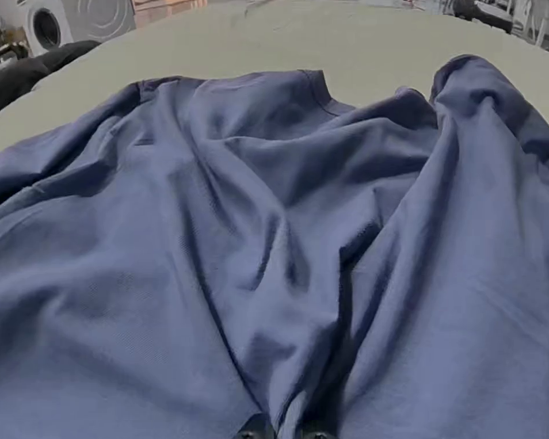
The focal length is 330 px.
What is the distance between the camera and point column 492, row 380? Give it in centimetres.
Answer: Approximately 10.2cm.
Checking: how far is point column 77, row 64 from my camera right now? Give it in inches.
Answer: Approximately 20.9in.
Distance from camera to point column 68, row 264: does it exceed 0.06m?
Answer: Yes.
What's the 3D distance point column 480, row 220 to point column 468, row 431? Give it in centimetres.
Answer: Approximately 10.6cm.
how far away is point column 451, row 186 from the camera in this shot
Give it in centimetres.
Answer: Approximately 16.8cm.
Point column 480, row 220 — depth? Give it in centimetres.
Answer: Approximately 15.1cm.
